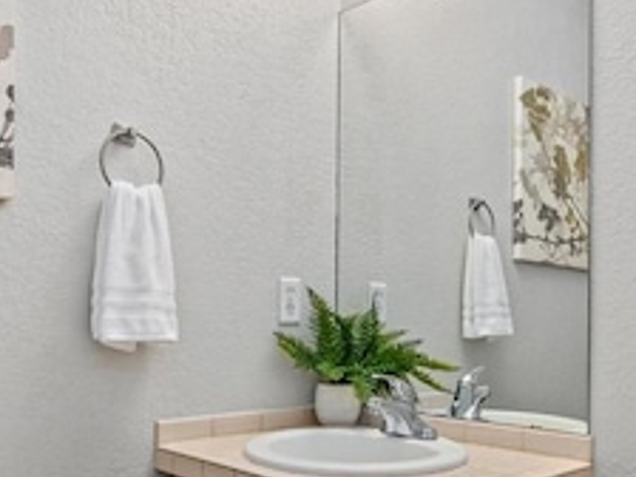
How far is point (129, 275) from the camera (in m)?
1.505
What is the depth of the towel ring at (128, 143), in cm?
155.9
